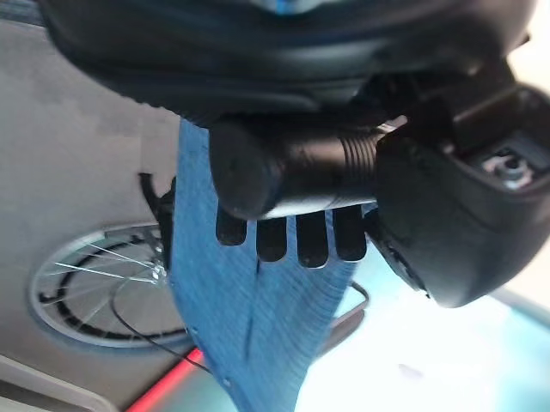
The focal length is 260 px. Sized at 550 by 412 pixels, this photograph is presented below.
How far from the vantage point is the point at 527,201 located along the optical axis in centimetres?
4.8

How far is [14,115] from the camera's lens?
0.552 meters

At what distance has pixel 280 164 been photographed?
6.0 centimetres

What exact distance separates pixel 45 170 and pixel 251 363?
686 mm

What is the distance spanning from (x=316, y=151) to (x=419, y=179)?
2.5cm

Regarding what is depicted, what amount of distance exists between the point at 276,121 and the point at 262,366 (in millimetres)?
340

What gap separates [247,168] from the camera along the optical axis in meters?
0.064

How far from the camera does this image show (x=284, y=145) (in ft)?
0.202

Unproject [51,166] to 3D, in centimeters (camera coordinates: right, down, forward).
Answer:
(-58.5, -12.0, 63.6)

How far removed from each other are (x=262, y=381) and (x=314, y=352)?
0.129 m

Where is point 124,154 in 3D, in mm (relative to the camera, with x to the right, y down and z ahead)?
(-470, -172, 743)

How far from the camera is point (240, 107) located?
0.060 m

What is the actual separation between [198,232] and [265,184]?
1.282 ft

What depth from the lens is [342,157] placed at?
0.229ft

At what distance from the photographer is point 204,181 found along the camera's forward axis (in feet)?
1.258

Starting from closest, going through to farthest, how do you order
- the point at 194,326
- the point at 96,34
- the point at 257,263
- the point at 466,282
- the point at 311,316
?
1. the point at 96,34
2. the point at 466,282
3. the point at 311,316
4. the point at 257,263
5. the point at 194,326

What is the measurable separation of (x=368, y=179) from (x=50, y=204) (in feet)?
2.852

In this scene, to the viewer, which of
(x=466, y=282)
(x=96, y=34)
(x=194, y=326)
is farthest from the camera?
(x=194, y=326)

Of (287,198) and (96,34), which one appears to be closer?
(96,34)

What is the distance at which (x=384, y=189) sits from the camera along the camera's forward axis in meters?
0.070

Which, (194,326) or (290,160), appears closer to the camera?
(290,160)

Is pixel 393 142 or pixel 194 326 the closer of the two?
pixel 393 142

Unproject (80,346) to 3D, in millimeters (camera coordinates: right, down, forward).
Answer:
(-387, 244, 479)
